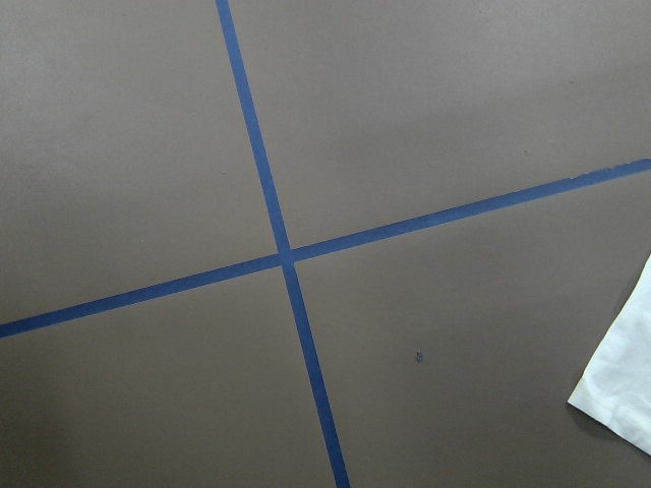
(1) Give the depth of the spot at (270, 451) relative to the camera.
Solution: 34.9 centimetres.
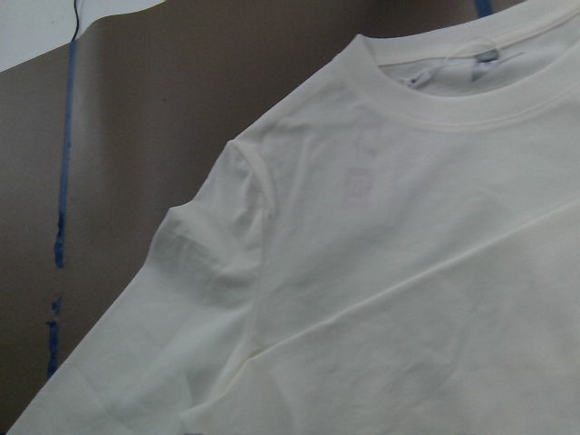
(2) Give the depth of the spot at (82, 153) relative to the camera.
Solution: 41.7 centimetres.
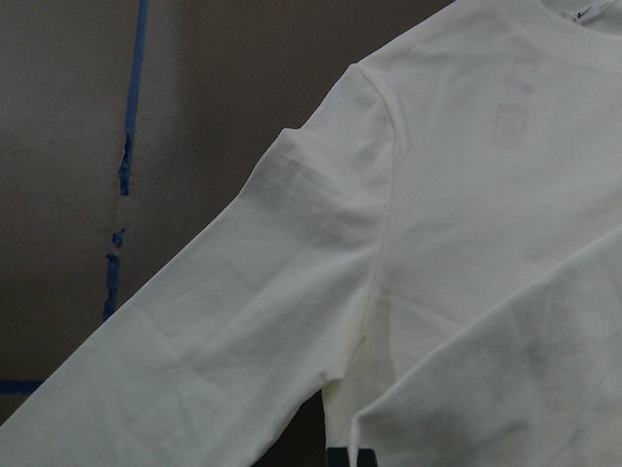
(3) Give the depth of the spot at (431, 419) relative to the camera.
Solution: 22.3 centimetres.
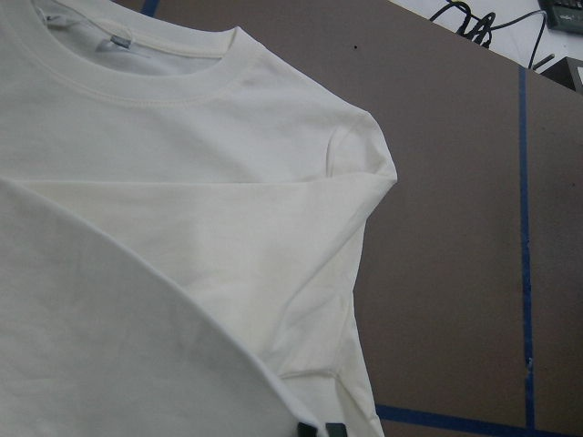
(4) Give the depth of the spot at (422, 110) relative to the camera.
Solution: 42.3 centimetres.
